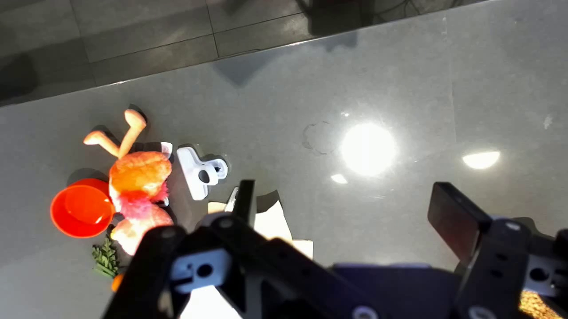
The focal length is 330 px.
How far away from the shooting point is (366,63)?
17.98 inches

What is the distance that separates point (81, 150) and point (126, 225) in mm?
161

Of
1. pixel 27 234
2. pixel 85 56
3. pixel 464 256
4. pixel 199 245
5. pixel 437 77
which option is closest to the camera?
pixel 199 245

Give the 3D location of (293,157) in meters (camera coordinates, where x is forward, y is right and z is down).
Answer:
(0.504, 0.013, -0.004)

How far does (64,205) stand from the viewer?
0.535 meters

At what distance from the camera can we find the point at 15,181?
0.583 metres

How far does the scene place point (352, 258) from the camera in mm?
533

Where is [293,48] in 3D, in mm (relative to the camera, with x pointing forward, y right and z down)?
(465, 13, -159)

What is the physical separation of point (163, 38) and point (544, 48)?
4.522 feet

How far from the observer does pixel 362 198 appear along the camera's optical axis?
0.505 m

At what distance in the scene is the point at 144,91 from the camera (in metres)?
0.511

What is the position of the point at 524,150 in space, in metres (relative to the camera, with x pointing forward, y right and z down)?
(0.456, 0.336, -0.013)

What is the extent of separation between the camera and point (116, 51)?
146.6 cm

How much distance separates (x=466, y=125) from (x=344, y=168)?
0.180 metres

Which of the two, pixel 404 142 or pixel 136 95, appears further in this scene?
pixel 136 95

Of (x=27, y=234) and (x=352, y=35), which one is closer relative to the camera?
(x=352, y=35)

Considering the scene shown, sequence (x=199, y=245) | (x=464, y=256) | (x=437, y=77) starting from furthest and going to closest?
1. (x=437, y=77)
2. (x=464, y=256)
3. (x=199, y=245)

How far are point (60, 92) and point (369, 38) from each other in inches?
64.10

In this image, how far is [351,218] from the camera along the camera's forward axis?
1.692 ft

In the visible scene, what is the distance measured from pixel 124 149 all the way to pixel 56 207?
144 millimetres

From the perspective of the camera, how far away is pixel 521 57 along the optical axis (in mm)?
429

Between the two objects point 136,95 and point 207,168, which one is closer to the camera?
point 207,168
